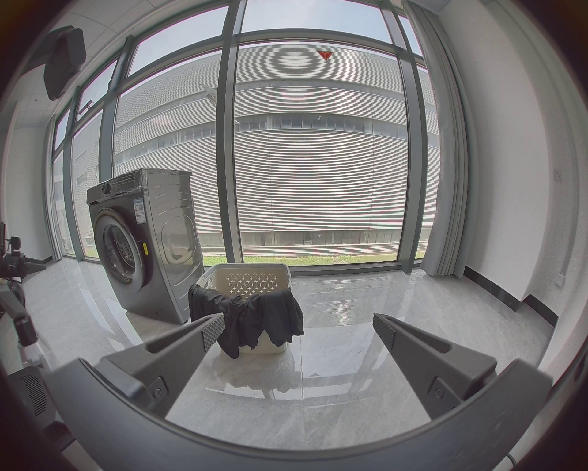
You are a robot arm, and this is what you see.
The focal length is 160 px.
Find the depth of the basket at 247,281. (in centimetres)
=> 75.7
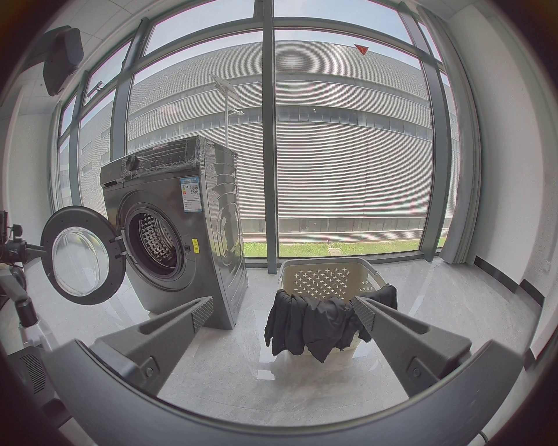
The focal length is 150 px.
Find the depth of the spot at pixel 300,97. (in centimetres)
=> 83.8
